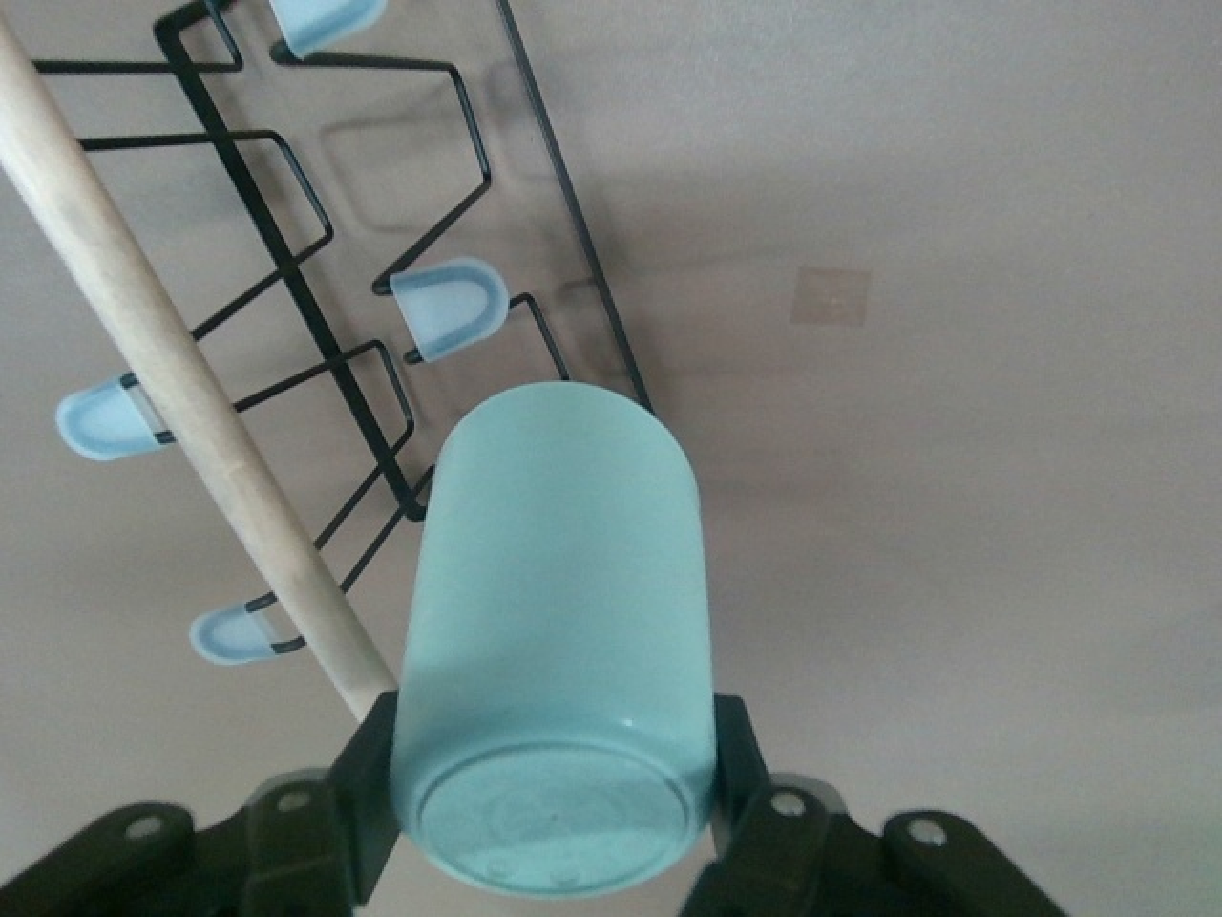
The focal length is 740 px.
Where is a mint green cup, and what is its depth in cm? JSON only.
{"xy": [554, 759], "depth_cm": 11.8}
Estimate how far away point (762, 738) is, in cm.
41.6
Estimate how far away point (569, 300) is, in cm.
31.6
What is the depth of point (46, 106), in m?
0.140
